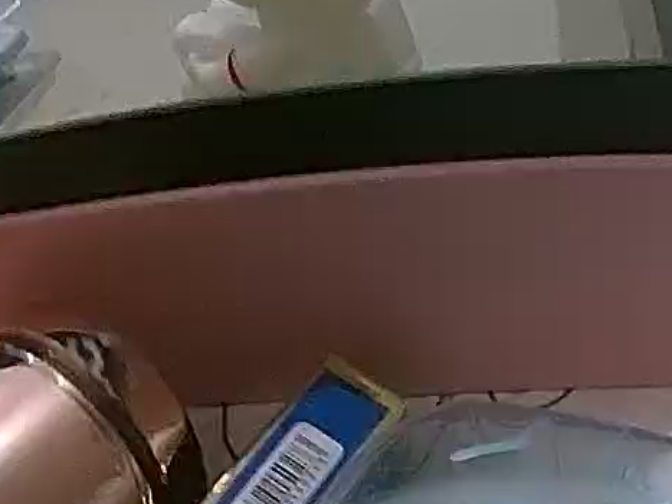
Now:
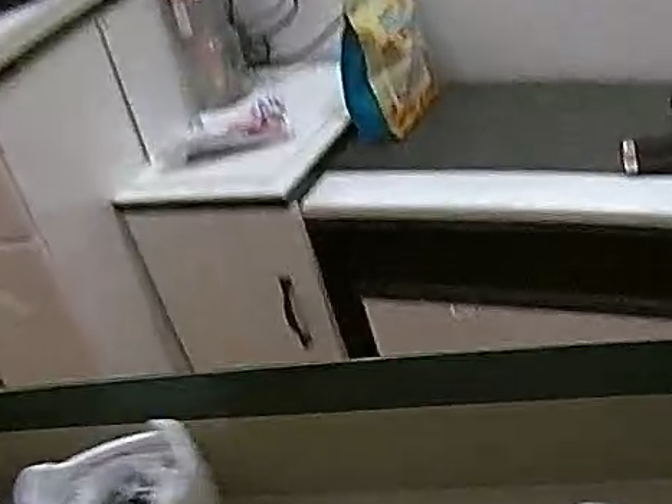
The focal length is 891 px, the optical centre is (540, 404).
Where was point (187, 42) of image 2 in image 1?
out of view
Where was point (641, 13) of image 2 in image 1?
out of view
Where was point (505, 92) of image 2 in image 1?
out of view
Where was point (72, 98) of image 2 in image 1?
out of view
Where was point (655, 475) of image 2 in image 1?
out of view
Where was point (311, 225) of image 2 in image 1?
out of view
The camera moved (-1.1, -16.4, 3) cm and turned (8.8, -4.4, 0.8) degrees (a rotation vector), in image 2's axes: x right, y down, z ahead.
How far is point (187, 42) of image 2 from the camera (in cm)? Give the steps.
Same point in image 1: out of view, so can't triangulate
Depth by eye ~ 118.8 cm
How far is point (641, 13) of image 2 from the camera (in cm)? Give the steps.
Same point in image 1: out of view, so can't triangulate
Depth by eye ~ 115.2 cm
